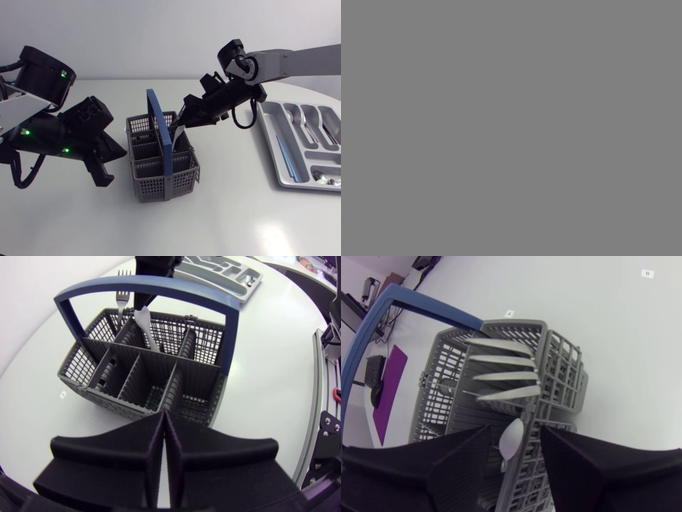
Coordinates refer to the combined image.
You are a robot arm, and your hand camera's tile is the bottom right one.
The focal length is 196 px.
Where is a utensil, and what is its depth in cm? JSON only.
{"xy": [511, 444], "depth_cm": 11.7}
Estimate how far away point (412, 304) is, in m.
0.11
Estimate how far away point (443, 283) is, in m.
0.57
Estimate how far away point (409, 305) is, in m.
0.11
